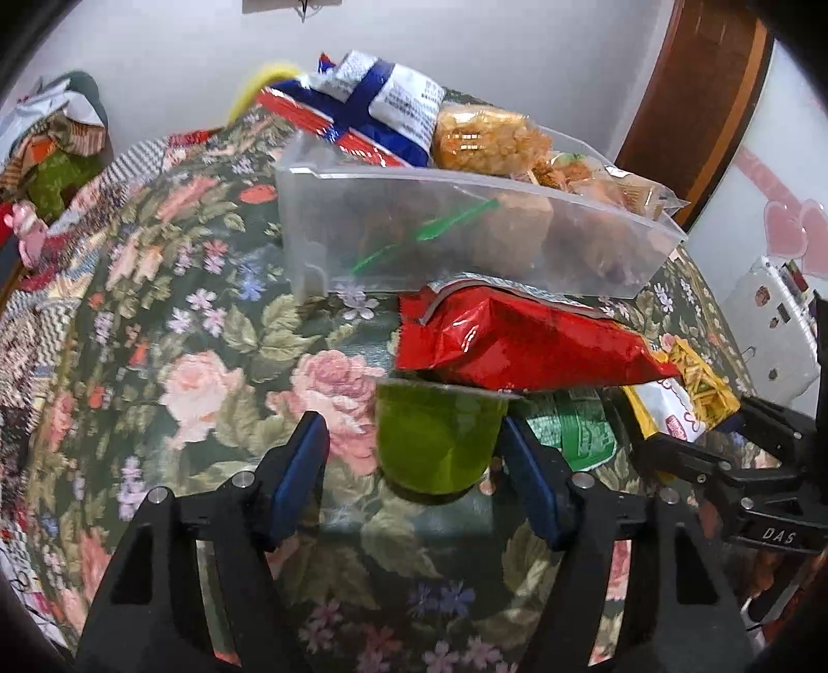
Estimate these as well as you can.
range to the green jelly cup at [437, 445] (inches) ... 3.8
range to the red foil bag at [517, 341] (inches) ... 3.8
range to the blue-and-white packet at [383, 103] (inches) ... 4.4
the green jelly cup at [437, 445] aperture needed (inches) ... 1.6
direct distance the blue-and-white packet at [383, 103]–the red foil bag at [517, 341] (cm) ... 11.4
